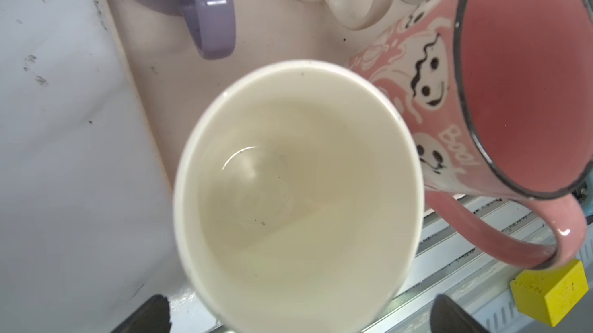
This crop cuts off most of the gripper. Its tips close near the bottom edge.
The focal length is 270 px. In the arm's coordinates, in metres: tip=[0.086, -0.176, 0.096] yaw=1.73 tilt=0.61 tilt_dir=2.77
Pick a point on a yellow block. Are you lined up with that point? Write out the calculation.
Yellow block: pixel (548, 291)
Spot straight below the gripper: (298, 314)
Error right in the image ≈ 0.255 m
Error up in the image ≈ -0.050 m (measured parallel to the ground, though from here the point appears above the landing spot)
Image right, in the arm's axes = (cos(yaw), sin(yaw)) = (cos(1.73), sin(1.73)) = (-0.159, 0.987)
Image up, in the arm's axes = (-sin(yaw), cos(yaw)) = (-0.987, -0.159)
Move = error right · image right + error up · image up = 0.255 · (-0.159, 0.987) + (-0.050) · (-0.987, -0.159) = (0.009, 0.260) m
New position = tip + move = (0.086, -0.176) + (0.009, 0.260) = (0.095, 0.084) m
Distance to move = √(0.009² + 0.260²) = 0.260 m
Lined up (within 0.02 m)? 0.260 ≥ 0.02, so no
